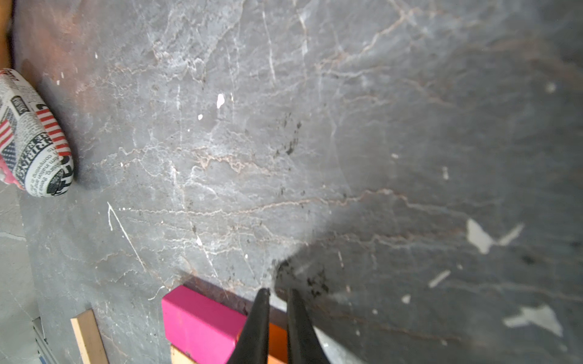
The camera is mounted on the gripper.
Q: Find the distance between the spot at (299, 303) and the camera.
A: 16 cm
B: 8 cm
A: B: 8 cm
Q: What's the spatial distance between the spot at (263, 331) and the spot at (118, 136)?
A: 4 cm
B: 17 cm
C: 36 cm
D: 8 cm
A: B: 17 cm
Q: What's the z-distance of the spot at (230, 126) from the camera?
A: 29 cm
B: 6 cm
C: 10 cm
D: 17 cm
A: C: 10 cm
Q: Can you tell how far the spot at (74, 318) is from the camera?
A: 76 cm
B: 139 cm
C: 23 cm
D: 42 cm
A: C: 23 cm
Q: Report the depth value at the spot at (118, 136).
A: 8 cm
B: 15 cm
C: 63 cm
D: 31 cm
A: B: 15 cm
